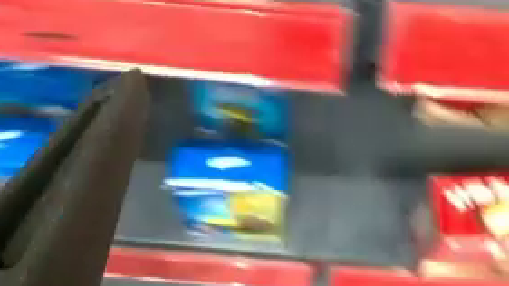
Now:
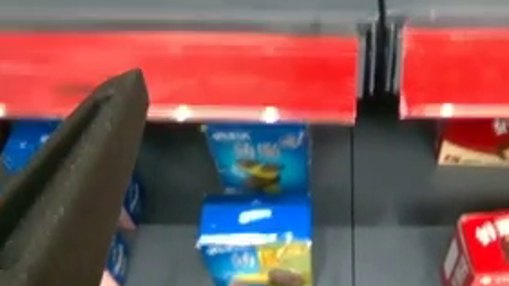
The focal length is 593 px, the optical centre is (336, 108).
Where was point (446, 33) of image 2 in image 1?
[438, 10]
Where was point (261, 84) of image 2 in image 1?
[244, 46]
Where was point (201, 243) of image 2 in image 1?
[172, 184]
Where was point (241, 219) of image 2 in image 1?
[215, 165]
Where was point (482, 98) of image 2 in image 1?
[473, 81]
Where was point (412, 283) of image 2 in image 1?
[381, 234]
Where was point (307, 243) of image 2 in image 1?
[278, 194]
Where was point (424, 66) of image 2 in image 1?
[414, 43]
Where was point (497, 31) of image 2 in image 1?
[495, 13]
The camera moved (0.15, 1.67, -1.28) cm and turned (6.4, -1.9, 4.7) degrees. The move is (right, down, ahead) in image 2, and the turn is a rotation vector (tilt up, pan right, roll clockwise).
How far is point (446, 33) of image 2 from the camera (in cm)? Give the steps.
In image 1: (438, 10)
Lens distortion: small
Without the rotation = (438, 10) rotated by (-6.4, 1.9, -4.7) degrees = (451, 68)
Disparity in y = 68 - 33 = 35 px
Pixels from centre = 68 - 108 = -40 px
Depth = (focal length × move down - pixels from centre × move ahead) / disparity = (593 × 1.67 - (-40) × (-1.28)) / 35 = (990.31 - 51.2) / 35 = 939.11 / 35 = 26.8 cm
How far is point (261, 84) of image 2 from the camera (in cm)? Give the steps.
In image 1: (244, 46)
Lens distortion: small
Without the rotation = (244, 46) rotated by (-6.4, 1.9, -4.7) degrees = (262, 119)
Disparity in y = 119 - 84 = 35 px
Pixels from centre = 119 - 108 = 11 px
Depth = (focal length × move down - pixels from centre × move ahead) / disparity = (593 × 1.67 - 11 × (-1.28)) / 35 = (990.31 - (-14.08)) / 35 = 1004.39 / 35 = 28.7 cm
